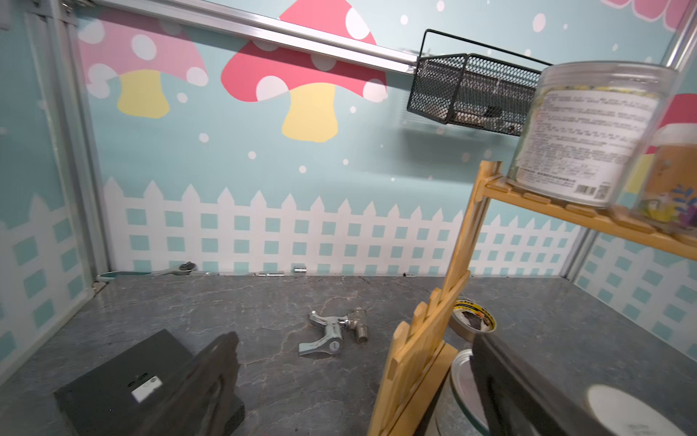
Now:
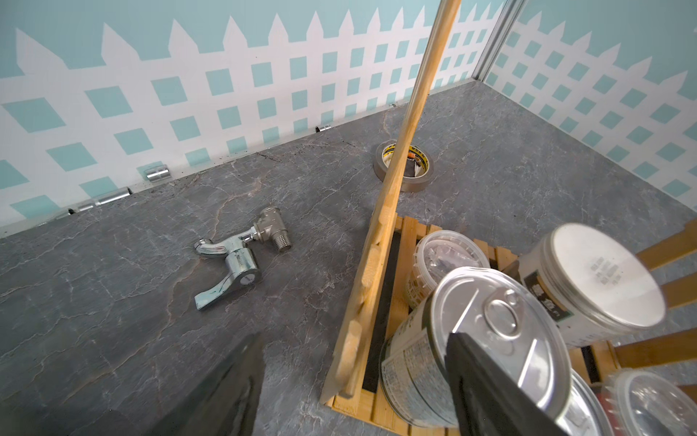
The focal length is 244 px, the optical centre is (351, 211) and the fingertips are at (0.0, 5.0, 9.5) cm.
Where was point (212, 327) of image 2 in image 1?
[302, 368]
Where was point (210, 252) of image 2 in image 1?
[317, 320]
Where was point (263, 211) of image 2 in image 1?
[355, 309]
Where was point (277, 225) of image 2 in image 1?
[362, 321]
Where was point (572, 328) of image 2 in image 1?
out of view
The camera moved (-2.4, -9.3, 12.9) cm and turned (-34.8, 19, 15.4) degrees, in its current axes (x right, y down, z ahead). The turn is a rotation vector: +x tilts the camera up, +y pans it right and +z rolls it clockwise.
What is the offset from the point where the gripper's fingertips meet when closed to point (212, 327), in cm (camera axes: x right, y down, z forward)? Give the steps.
In image 1: (302, 368)
Lens distortion: small
Corrected for the turn = (302, 368) rotated by (34.8, -19, -15.4) degrees = (248, 225)
Disparity in y = 225 − 327 = -102 px
Pixels from centre = 225 − 211 = 14 px
Depth = (focal length × move down − pixels from centre × move ahead) / disparity = (244 × (-9.3) − 14 × 12.9) / (-102) = (-2269.2 − 180.6) / (-102) = -2449.8 / (-102) = 24.0 cm
Right of the camera ≈ -13.8 cm
Down from the camera ≈ 10.7 cm
Offset = (right, down, depth) − fingertips = (-13.8, 10.7, 24.0) − (0.0, 5.0, 9.5) = (-13.8, 5.7, 14.5) cm
Would the fingertips close on that exact spot? no
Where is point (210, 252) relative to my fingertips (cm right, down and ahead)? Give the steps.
In image 1: (317, 320)
Lens distortion: small, but non-square pixels can throw off triangulation
Depth by eye ≈ 26.5 cm
Right of the camera ≈ -15.4 cm
Down from the camera ≈ 4.2 cm
Offset = (right, down, depth) − fingertips = (-15.4, 4.2, 26.5) − (0.0, 5.0, 9.5) = (-15.4, -0.8, 17.0) cm
Would the fingertips close on that exact spot? no
